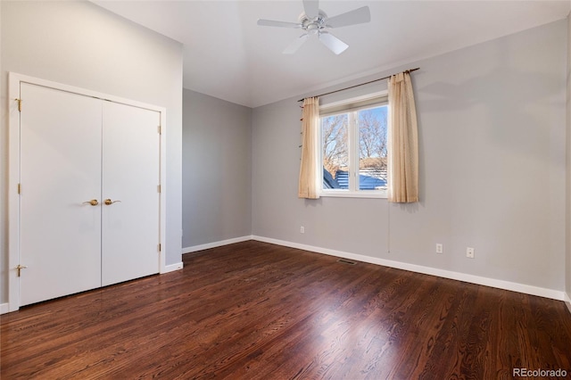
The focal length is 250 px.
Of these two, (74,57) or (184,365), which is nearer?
(184,365)

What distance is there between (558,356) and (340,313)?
1462 mm

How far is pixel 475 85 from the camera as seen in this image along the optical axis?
302 centimetres

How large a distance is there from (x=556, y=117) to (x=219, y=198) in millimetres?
4799

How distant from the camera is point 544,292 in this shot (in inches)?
104

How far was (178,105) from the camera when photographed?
347 cm

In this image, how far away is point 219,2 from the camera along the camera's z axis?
2893 mm

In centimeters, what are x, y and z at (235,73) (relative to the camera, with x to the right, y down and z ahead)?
(-82, -192, 418)

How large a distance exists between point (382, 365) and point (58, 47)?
3.91 meters

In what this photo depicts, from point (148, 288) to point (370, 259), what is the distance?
3.02m

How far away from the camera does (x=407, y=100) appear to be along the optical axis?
3.44 m

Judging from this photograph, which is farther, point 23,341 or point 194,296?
point 194,296

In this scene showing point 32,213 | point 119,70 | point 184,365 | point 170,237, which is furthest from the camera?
point 170,237

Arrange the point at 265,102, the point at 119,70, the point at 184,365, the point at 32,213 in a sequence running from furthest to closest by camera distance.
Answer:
the point at 265,102
the point at 119,70
the point at 32,213
the point at 184,365

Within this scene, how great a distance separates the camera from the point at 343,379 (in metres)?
1.48

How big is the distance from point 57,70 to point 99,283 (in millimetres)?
2242

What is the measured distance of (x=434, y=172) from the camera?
330 centimetres

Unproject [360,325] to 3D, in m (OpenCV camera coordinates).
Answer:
(0.62, 1.12, 2.09)

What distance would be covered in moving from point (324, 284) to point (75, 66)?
3.57m

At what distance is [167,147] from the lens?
3363 mm

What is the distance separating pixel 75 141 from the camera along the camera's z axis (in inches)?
103

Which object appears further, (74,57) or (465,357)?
(74,57)

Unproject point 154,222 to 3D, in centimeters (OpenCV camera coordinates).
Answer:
(-168, 42, 326)
